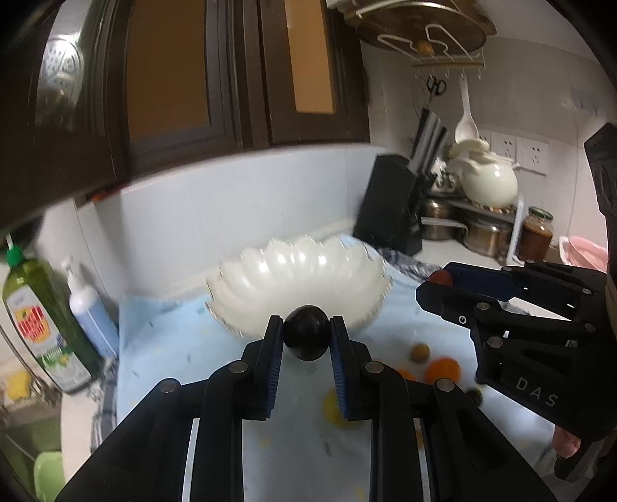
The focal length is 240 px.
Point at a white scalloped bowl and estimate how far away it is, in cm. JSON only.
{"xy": [281, 277], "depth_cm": 45.2}
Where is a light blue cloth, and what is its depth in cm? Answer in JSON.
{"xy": [296, 448], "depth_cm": 18.2}
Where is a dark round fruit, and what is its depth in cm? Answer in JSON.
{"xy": [307, 324], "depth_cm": 11.2}
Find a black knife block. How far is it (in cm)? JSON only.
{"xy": [386, 222], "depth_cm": 49.5}
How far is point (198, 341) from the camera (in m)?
0.326
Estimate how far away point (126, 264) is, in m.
0.320
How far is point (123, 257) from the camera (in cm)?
31.3
